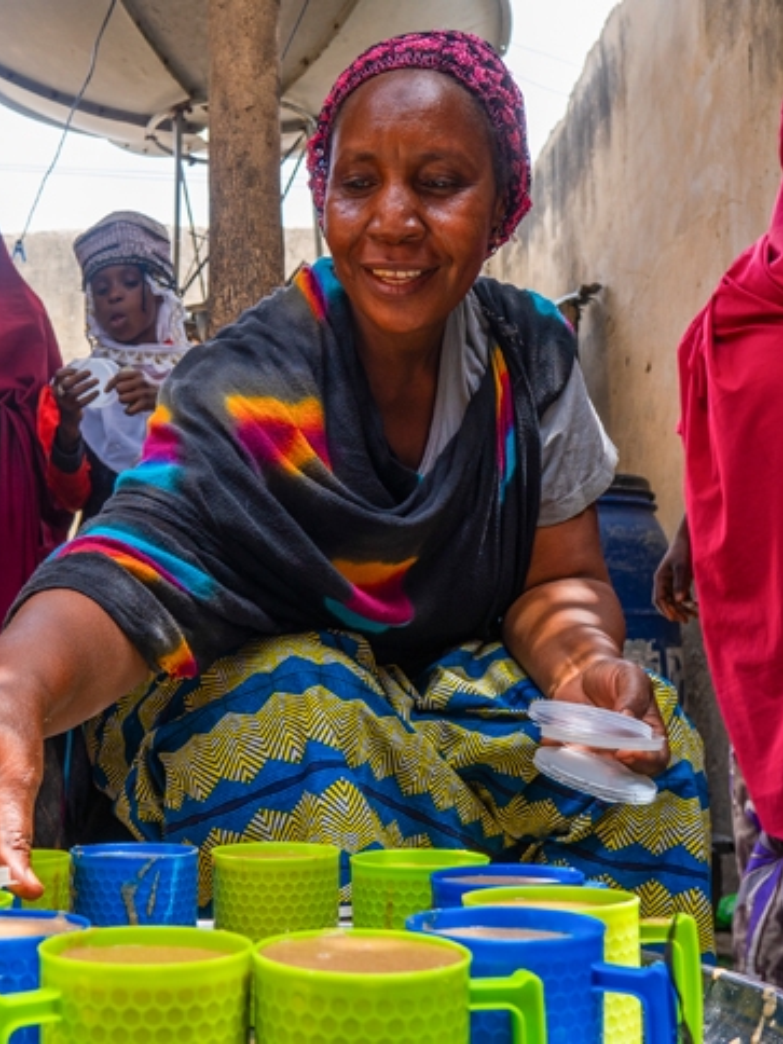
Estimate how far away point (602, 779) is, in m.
1.353
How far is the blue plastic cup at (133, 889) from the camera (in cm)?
105.2
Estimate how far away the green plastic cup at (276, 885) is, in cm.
105.6
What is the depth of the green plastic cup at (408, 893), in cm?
108.1
